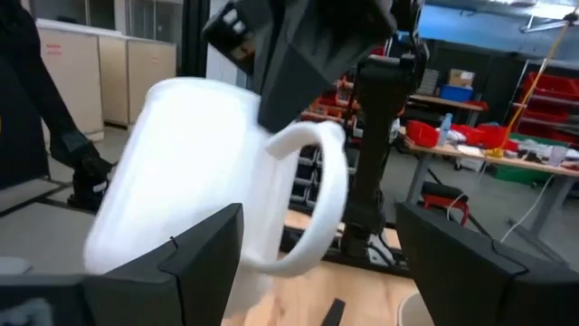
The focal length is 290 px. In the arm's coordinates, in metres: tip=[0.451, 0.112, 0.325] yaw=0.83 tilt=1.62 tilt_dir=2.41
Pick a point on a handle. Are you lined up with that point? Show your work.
Handle: pixel (304, 134)
Where the gripper would land, going straight down: (319, 213)
Gap right in the picture ≈ -0.009 m
Gap up in the picture ≈ 0.010 m
Picture right, in the arm's axes = (cos(yaw), sin(yaw)) = (cos(0.83), sin(0.83)) = (0.675, 0.738)
Picture up, in the arm's axes = (-sin(yaw), cos(yaw)) = (-0.738, 0.675)
Move = gap right × picture right + gap up × picture up = -0.009 × (0.675, 0.738) + 0.010 × (-0.738, 0.675) = (-0.013, 0.000) m
New position = tip + move = (0.451, 0.112) + (-0.013, 0.000) = (0.438, 0.112) m
Length of the move = √((-0.013)² + 0.000²) = 0.013 m
Lined up (within 0.02 m)? 0.013 < 0.02, so yes
